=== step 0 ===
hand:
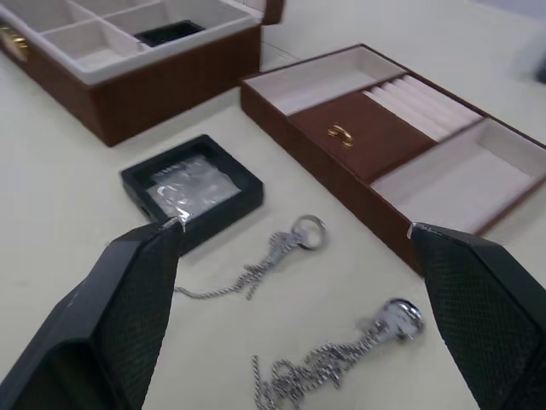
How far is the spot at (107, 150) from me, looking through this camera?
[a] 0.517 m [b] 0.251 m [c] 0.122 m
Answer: b
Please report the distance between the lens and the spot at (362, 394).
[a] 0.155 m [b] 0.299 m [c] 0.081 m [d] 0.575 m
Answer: a
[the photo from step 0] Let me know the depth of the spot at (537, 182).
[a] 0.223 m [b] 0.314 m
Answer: a
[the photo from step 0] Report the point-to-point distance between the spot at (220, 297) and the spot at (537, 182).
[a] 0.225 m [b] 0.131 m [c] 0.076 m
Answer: a
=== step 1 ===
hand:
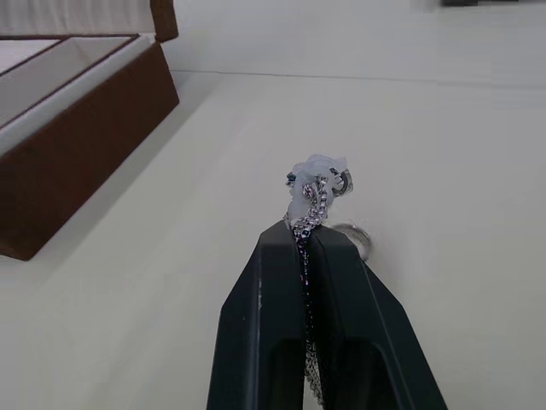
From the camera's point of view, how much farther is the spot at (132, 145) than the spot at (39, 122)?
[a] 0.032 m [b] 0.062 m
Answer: b
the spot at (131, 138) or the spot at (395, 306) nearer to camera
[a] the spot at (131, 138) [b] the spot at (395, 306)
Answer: b
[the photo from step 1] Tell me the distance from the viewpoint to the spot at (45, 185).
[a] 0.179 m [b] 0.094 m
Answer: a
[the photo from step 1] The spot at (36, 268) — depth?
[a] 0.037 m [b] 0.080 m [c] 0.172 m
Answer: c
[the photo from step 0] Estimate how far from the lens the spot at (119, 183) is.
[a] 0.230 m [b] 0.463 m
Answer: a
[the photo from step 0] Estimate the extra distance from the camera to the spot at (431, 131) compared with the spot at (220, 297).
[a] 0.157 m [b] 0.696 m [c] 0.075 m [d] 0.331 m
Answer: c
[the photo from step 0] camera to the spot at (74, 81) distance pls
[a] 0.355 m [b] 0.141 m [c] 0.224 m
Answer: c
